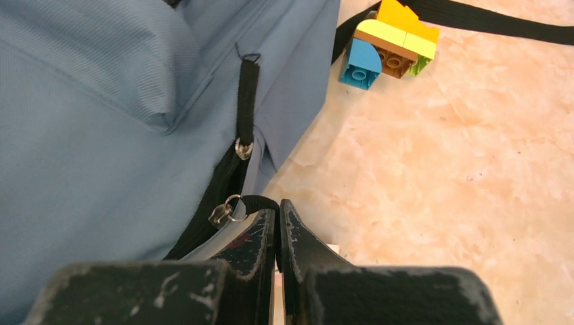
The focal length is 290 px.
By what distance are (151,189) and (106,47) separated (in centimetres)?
7.3

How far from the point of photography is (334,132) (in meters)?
0.277

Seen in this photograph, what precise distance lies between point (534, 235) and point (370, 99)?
0.664 feet

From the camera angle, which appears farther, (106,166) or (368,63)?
(368,63)

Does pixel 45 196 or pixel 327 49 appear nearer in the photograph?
pixel 45 196

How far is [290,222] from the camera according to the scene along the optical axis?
108 millimetres

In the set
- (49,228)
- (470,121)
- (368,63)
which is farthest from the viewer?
(470,121)

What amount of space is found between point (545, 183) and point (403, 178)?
0.154 m

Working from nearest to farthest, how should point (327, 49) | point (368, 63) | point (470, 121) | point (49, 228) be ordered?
point (49, 228)
point (327, 49)
point (368, 63)
point (470, 121)

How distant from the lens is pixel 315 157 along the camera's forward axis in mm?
268

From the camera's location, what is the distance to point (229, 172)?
0.500ft

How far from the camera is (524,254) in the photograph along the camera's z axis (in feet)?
0.883

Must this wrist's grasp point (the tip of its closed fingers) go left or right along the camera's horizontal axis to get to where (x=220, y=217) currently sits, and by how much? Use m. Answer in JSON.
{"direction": "left", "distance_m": 0.029}

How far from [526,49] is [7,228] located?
487mm

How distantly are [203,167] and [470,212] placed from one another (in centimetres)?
25.1

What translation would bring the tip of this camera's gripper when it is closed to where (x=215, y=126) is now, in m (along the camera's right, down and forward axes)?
(-0.035, -0.041, 0.012)

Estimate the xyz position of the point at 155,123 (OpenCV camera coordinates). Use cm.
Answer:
(-7.1, -2.2, 15.6)

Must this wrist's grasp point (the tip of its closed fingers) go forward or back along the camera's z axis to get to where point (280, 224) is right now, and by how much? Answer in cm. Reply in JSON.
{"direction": "back", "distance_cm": 4.0}

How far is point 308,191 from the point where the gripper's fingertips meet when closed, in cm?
11.2

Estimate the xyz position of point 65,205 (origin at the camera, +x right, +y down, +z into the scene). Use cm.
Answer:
(-11.1, 2.0, 14.4)

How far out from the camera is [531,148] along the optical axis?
30.1 cm

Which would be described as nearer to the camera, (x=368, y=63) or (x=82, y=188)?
(x=82, y=188)

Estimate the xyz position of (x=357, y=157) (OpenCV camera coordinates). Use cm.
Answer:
(6.6, -0.7, 27.3)

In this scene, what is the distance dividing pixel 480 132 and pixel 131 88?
1.039ft

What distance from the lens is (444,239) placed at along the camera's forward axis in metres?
0.263

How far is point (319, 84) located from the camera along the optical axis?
23.2 centimetres

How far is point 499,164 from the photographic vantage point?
0.291 m
